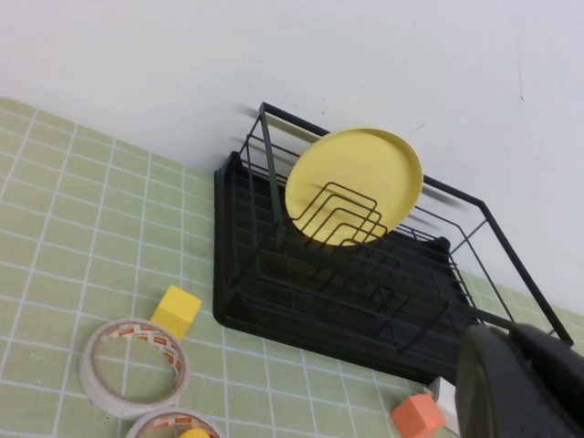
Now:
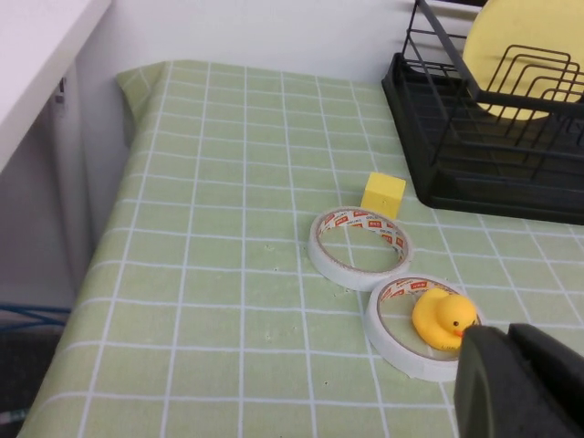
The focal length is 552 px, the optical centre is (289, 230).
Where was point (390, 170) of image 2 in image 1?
[195, 276]
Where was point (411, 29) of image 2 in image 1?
[252, 135]
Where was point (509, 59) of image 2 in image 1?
[328, 191]
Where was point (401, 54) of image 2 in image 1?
[238, 154]
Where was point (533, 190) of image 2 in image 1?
[315, 326]
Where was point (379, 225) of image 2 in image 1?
[163, 343]
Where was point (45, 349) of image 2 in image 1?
out of view
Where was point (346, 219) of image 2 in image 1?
[132, 331]
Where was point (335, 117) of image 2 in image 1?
[157, 204]
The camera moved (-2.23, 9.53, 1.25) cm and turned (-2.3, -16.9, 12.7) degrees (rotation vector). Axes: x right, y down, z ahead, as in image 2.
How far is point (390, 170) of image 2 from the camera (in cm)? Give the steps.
Match in image 1: (195, 276)
Lens distortion: small
Corrected for the turn = (195, 276) rotated by (2.3, 16.9, -12.7) degrees = (368, 255)
Disparity in y = 255 - 170 = 85 px
Pixels from centre = 255 - 230 = 25 px
Depth = (focal length * move down - pixels from centre * move ahead) / disparity = (552 * 9.53 - 25 * 1.25) / 85 = (5260.56 - 31.25) / 85 = 5229.31 / 85 = 61.5 cm
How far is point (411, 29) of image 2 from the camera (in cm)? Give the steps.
Match in image 1: (252, 135)
Lens distortion: small
Corrected for the turn = (252, 135) rotated by (2.3, 16.9, -12.7) degrees = (393, 102)
Disparity in y = 102 - 29 = 73 px
Pixels from centre = 102 - 230 = -128 px
Depth = (focal length * move down - pixels from centre * move ahead) / disparity = (552 * 9.53 - (-128) * 1.25) / 73 = (5260.56 - (-160)) / 73 = 5420.56 / 73 = 74.3 cm
